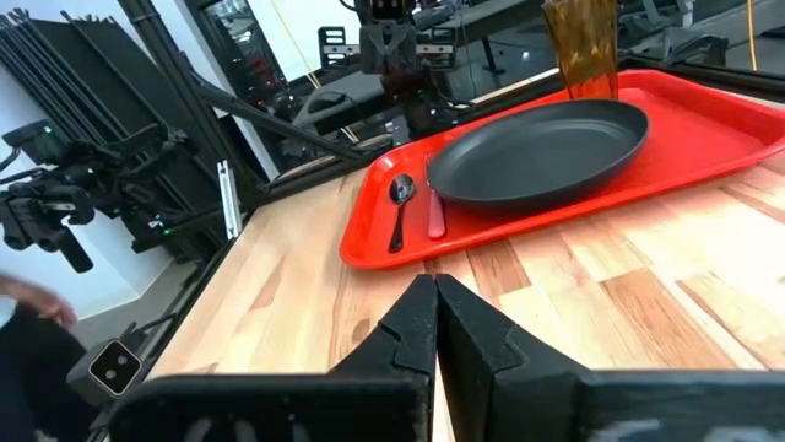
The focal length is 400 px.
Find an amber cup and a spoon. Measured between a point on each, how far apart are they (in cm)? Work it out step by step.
Amber cup: pixel (582, 20), depth ≈ 50.4 cm
Spoon: pixel (401, 186), depth ≈ 55.7 cm
Difference across the image ≈ 30.9 cm
Depth difference = 55.7 - 50.4 = 5.3 cm
Distance = sqrt(difference across the image^2 + depth difference^2) = sqrt(30.9^2 + 5.3^2) = 31.4 cm
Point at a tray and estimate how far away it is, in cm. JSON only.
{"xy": [718, 130], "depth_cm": 41.3}
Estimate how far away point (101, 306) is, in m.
2.77
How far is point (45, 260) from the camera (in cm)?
257.7
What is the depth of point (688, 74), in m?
0.54
